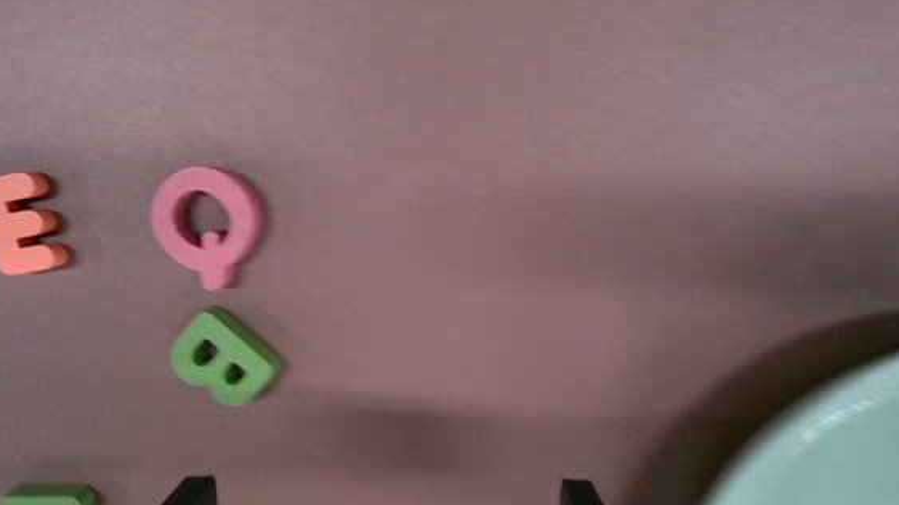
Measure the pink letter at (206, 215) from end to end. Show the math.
True span ≈ 3.4 cm
Edges: (166, 179), (248, 254)
Span in the image = √((248 - 166)² + (254 - 179)²) = 111 px
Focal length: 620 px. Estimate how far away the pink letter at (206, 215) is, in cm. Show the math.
Distance = focal length · true span / span in the image = 620 · 3.4 / 111 = 19.0 cm
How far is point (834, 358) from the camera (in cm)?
20.2
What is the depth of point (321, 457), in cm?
21.9
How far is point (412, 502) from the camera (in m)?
0.221
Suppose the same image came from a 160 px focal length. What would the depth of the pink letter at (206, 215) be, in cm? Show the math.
Distance = focal length · true span / span in the image = 160 · 3.4 / 111 = 4.9 cm
